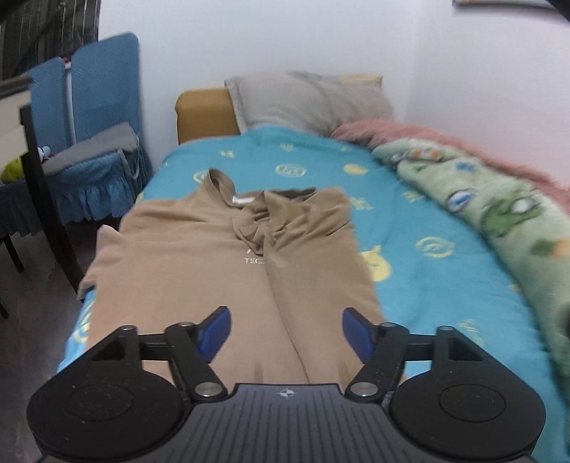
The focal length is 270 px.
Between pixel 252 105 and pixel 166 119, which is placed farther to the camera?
pixel 166 119

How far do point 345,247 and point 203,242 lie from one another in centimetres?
20.1

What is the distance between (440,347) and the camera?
0.249ft

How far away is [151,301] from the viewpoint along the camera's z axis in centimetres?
28.5

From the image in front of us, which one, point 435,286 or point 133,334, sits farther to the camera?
point 435,286

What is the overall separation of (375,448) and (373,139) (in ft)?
3.06

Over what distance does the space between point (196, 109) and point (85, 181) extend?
1.661 ft

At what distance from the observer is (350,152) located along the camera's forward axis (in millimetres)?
842

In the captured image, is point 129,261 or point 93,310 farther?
point 129,261

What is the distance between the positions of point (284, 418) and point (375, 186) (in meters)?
0.65

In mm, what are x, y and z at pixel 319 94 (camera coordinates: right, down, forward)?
(124, -599, 903)

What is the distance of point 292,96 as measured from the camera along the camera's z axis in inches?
34.89

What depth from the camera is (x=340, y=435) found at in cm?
4.5

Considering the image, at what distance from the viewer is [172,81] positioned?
36.37 inches

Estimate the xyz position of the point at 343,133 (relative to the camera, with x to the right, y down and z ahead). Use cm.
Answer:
(20.9, -43.3, 92.3)

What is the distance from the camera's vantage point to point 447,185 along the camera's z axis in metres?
0.57

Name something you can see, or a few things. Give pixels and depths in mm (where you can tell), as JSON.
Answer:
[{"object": "green fleece blanket", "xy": [506, 221], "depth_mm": 403}, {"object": "tan T-shirt", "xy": [200, 271], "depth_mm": 326}, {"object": "dark desk leg", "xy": [46, 199]}, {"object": "turquoise patterned sheet", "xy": [428, 256], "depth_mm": 430}, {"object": "pink blanket", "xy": [410, 132], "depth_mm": 731}, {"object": "grey pillow", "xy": [306, 100], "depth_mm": 896}]

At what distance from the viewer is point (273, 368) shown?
231 millimetres
